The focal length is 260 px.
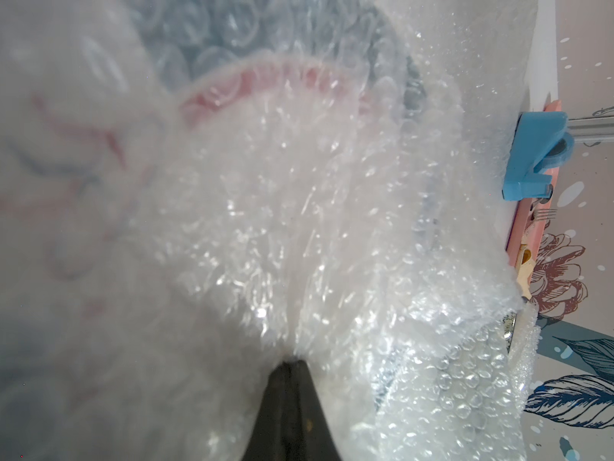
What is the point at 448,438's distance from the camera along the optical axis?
6.83 inches

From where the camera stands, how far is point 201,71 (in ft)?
0.188

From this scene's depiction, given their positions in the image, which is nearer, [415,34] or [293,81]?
[293,81]

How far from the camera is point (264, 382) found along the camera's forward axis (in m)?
0.083

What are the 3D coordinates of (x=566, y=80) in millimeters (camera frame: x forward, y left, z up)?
(575, -535, 292)

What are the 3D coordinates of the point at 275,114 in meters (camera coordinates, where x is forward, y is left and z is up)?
(0.069, 0.009, 0.030)

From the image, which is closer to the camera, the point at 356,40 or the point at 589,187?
the point at 356,40

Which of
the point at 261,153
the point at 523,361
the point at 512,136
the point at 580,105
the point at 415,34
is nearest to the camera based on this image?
the point at 261,153

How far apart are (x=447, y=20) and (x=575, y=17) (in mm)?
514

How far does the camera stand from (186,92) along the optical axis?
0.057 meters

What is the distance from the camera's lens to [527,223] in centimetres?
46.7

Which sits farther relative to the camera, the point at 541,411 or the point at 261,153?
the point at 541,411

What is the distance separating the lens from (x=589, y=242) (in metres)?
0.654

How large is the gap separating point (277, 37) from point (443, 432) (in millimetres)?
217

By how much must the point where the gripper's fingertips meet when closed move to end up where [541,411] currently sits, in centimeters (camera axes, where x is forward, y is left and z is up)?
(54.9, -54.3, -34.0)

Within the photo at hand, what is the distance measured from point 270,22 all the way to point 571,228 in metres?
0.892

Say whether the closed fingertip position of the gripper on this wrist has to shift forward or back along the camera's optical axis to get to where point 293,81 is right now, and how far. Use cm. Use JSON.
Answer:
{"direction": "back", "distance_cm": 2.5}

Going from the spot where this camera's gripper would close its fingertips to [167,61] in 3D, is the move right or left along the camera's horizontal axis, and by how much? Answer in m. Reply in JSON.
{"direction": "left", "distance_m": 0.023}

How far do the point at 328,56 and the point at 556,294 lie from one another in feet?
2.817

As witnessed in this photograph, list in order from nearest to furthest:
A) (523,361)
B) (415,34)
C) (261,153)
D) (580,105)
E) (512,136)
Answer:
(261,153) < (415,34) < (512,136) < (523,361) < (580,105)

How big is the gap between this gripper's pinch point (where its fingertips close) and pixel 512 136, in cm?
36.3

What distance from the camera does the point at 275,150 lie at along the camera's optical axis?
7.1cm

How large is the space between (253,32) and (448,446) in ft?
0.761

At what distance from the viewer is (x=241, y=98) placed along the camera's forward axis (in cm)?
6.4

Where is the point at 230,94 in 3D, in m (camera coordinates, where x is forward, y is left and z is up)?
(0.062, 0.019, 0.032)

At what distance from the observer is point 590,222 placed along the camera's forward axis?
66.0cm
